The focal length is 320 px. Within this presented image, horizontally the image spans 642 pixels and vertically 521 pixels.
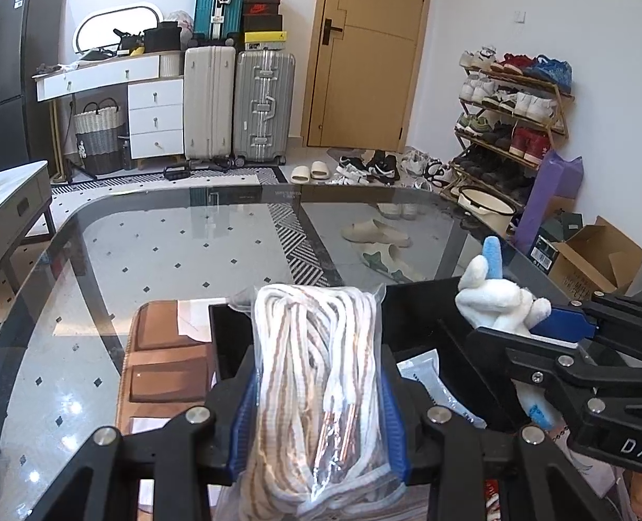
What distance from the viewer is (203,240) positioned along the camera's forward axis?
1.200 feet

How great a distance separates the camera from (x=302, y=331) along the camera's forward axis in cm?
11.3

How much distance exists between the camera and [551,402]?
0.309ft

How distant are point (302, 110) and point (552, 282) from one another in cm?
227.3

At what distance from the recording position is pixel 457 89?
76.33 inches

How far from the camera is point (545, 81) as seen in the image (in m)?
1.05

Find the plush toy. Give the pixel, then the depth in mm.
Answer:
(494, 299), 129 mm

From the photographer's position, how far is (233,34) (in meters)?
1.48

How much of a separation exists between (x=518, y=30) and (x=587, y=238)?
1323 millimetres

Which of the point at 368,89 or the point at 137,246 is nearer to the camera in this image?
the point at 137,246

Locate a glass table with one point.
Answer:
(138, 263)

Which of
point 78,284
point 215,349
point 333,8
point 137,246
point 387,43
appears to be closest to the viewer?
point 215,349

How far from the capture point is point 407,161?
217.4 centimetres

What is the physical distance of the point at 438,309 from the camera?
22.7 cm

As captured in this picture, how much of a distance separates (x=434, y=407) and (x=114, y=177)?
2.11 meters

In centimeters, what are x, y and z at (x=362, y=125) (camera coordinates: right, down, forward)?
(33.9, -111.6, 246.9)

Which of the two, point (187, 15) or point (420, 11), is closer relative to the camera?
point (187, 15)

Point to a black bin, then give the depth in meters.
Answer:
(426, 310), 0.223 meters

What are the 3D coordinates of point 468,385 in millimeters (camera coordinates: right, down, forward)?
(105, 88, 200)

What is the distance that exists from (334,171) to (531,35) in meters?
1.56
